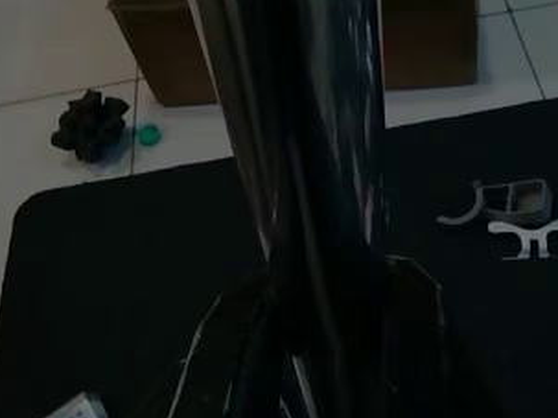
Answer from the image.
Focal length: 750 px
Input: Tell me which of the spot at column 80, row 133 and the spot at column 363, row 227 is more distant from the lens.
Output: the spot at column 80, row 133
Input: which one is more distant the spot at column 389, row 266 or the spot at column 65, row 107
Output: the spot at column 65, row 107
Input: What's the distance from my viewpoint to the spot at column 533, row 251? [inches] Roughly is fine.
Output: approx. 32 in
Input: From the camera, how far is the spot at column 94, row 159? [inches] Roughly is fine.
Output: approx. 41 in
Input: I want to know how far the spot at column 115, row 115 is from the camera. [inches] Roughly is fine.
Output: approx. 41 in
